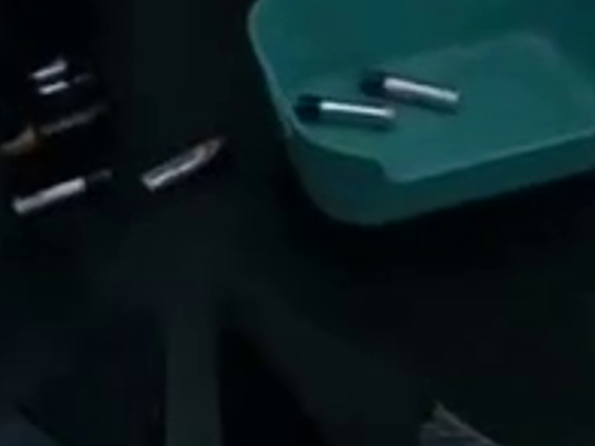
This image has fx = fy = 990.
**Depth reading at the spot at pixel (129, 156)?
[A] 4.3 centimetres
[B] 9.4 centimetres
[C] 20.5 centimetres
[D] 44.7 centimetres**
[D] 44.7 centimetres

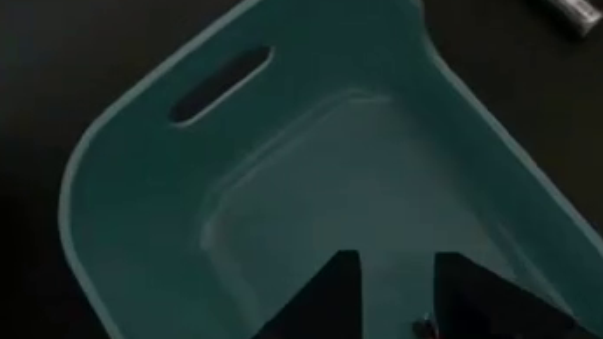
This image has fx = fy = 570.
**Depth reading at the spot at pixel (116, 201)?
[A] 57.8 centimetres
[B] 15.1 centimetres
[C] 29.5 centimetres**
[B] 15.1 centimetres

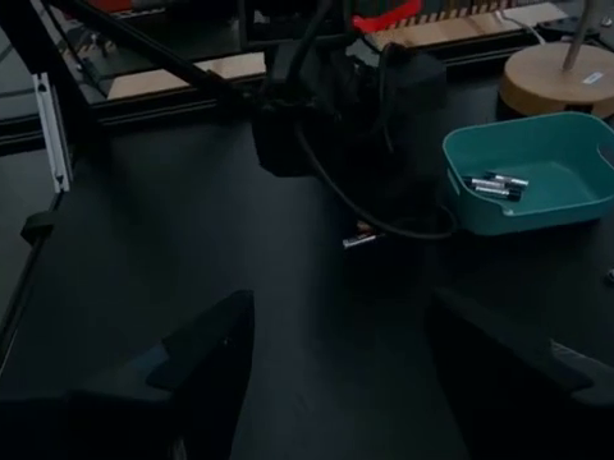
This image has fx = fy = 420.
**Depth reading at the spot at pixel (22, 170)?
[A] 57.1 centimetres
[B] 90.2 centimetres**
[A] 57.1 centimetres

